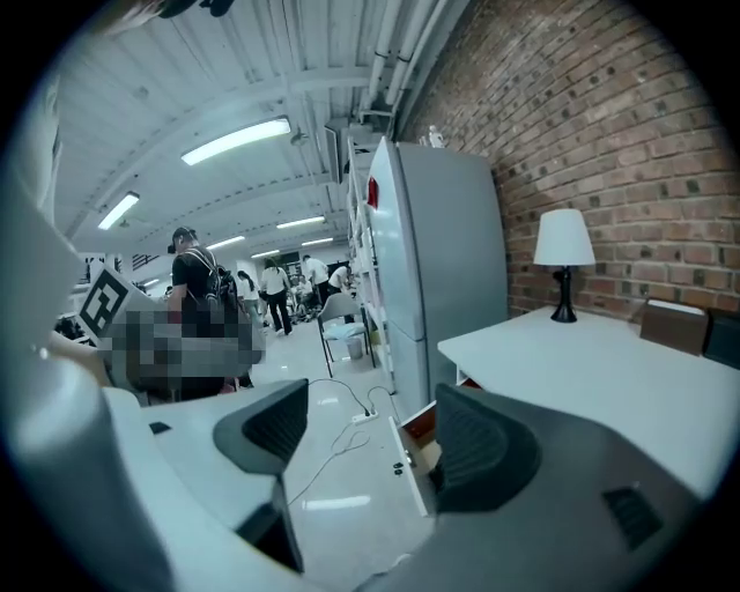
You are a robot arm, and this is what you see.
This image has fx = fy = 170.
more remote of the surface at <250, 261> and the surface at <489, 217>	the surface at <250, 261>
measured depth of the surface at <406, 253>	62.0 cm
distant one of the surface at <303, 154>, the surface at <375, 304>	the surface at <303, 154>
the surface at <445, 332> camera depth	69.5 cm
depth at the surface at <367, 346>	203.0 cm
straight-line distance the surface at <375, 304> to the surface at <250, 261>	399.9 cm
